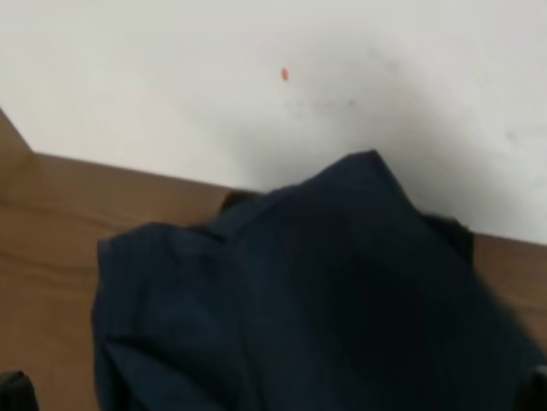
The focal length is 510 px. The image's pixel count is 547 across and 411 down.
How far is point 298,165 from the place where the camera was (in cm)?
49.2

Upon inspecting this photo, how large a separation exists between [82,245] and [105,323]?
20.6cm

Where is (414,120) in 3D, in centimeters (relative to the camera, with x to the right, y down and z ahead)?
(11.1, -6.7, 40.2)

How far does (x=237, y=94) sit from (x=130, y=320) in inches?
8.07

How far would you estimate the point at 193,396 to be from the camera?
0.32m

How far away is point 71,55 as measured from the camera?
459 millimetres

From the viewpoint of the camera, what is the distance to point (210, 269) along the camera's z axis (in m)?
0.40

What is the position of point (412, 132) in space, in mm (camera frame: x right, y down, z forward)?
(113, -59, 412)

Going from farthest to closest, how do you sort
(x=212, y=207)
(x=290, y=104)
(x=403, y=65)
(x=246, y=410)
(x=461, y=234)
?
(x=212, y=207) → (x=461, y=234) → (x=290, y=104) → (x=403, y=65) → (x=246, y=410)

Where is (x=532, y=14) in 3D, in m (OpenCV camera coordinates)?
(0.156, -0.115, 0.307)

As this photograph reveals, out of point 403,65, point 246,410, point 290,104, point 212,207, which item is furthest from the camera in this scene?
point 212,207

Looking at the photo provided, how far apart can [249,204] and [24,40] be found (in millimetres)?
253

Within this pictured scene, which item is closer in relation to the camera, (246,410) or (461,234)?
(246,410)

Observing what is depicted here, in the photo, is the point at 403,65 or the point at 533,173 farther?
the point at 533,173

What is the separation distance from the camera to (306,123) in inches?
17.31

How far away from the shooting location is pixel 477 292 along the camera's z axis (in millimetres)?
353

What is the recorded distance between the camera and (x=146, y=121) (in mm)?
506

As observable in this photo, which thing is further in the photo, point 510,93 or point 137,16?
point 137,16

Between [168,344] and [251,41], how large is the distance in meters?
0.23

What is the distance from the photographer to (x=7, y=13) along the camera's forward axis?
1.431 feet

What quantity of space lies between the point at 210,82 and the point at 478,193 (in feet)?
0.83

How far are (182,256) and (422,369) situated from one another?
193 mm

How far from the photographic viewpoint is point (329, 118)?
42.8 centimetres
